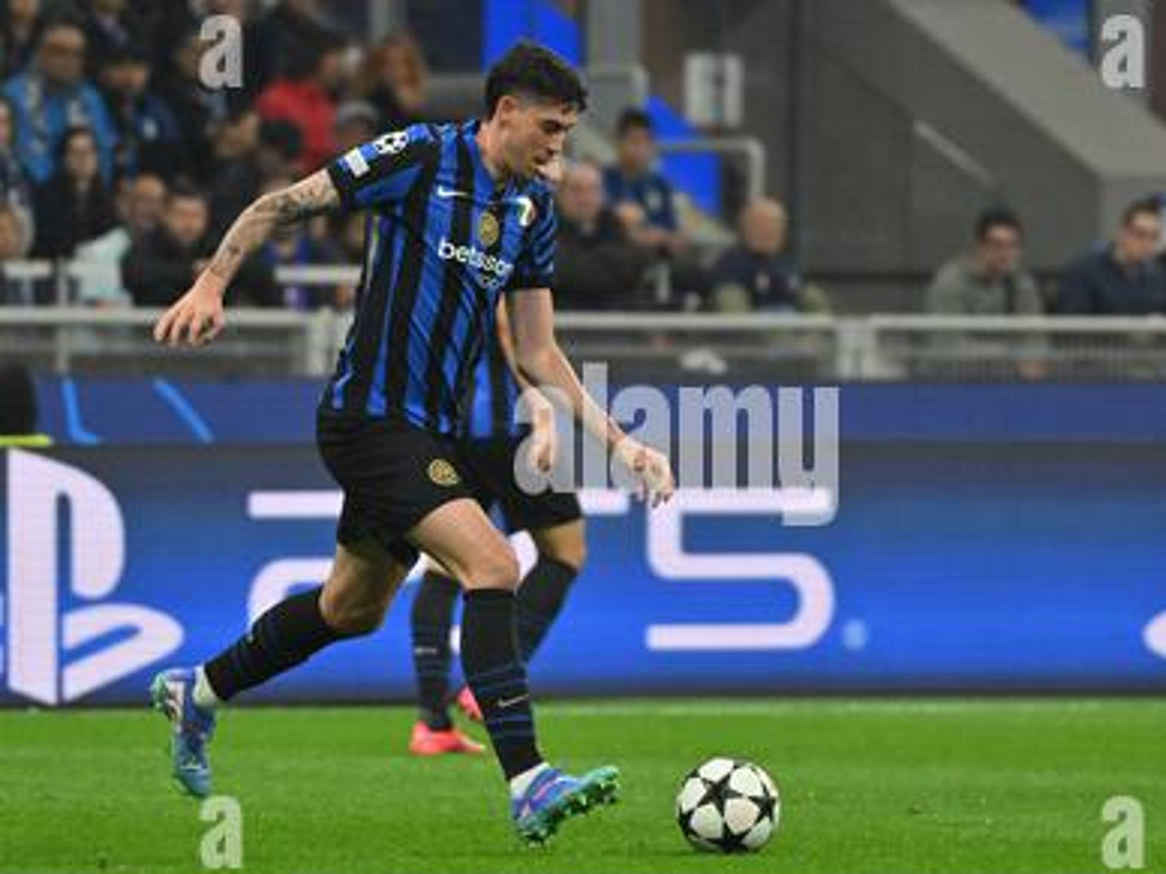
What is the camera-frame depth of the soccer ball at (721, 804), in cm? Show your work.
Edges: (675, 804), (780, 804)
Real size across the view ≈ 29.6 cm
Size in the image = 780 − 675 = 105 px
Focal length ≈ 3580 px
Distance from the camera = focal length × real size / size in the image = 3580 × 29.6 / 105 = 1009.2 cm
